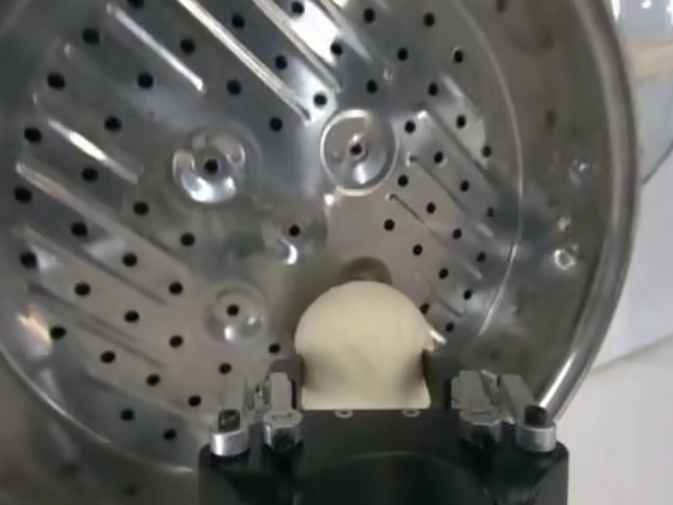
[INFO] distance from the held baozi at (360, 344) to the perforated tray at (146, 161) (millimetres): 129
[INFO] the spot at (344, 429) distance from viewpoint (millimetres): 154
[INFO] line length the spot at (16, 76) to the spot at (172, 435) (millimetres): 183
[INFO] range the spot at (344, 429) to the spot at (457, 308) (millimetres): 148
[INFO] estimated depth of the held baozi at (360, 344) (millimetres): 223
